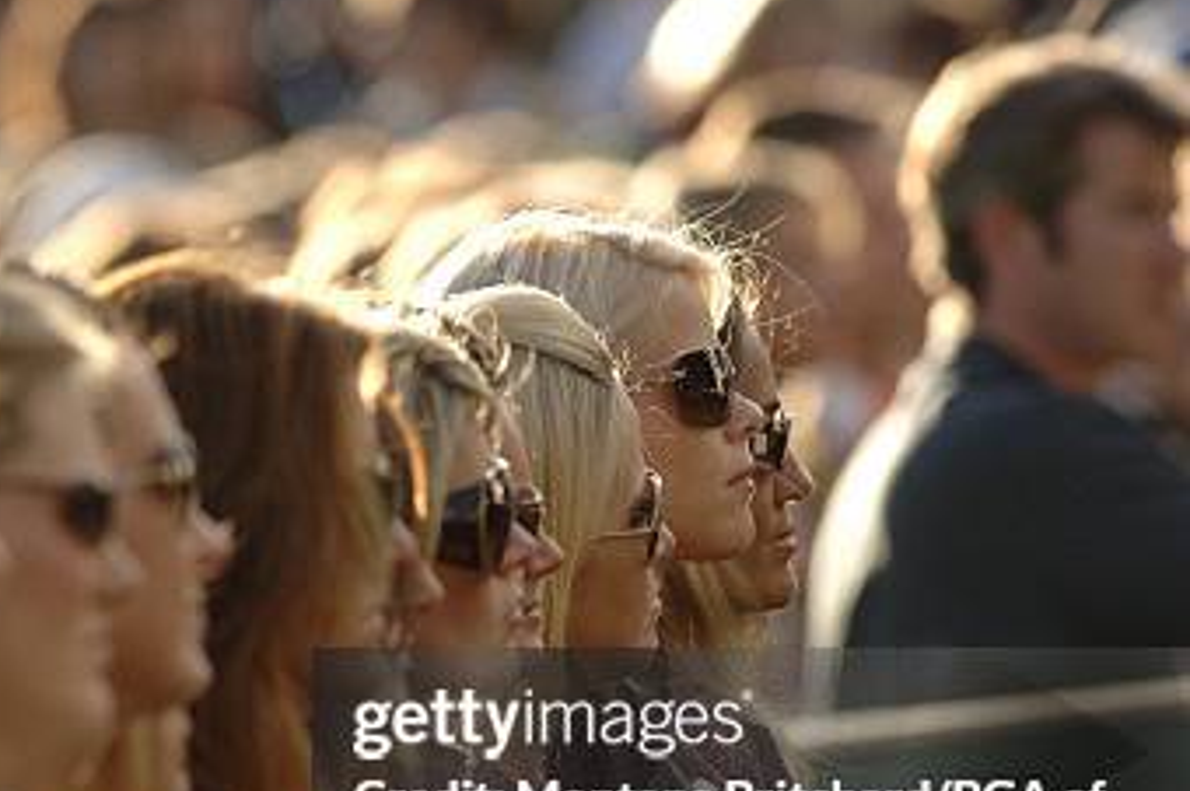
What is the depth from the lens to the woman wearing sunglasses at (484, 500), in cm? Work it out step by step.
Opposite edges: (448, 316), (473, 653)
True span parallel to the image plane: about 31.9 cm
Span in pixels = sqrt((473 - 448)^2 + (653 - 316)^2) = 338 px
Focal length: about 11600 px
Depth = focal length * true span / span in pixels = 11600 * 31.9 / 338 = 1094.8 cm
